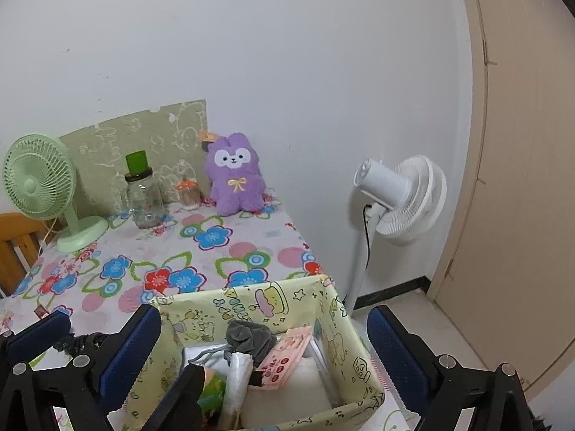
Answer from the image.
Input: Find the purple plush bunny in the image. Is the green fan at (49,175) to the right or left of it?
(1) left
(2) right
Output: (1)
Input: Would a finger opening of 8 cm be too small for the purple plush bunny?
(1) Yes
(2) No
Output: (1)
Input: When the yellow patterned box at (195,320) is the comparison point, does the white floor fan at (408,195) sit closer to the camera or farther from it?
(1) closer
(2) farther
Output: (2)
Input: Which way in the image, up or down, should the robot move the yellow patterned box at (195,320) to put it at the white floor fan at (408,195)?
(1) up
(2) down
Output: (1)
